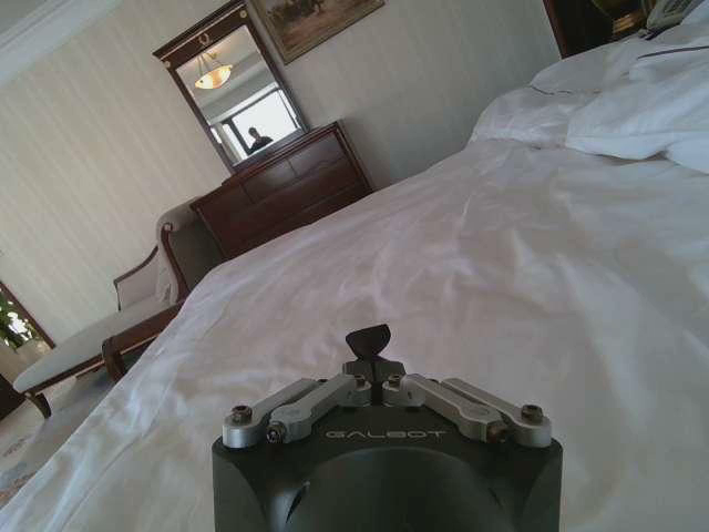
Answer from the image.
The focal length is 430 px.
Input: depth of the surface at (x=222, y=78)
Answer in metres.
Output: 3.09
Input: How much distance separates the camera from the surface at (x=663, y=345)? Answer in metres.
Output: 0.33
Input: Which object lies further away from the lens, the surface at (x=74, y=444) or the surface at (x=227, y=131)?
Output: surface at (x=227, y=131)
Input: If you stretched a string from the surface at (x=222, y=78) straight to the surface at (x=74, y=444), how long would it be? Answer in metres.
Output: 2.91
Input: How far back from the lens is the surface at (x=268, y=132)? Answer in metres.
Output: 3.22
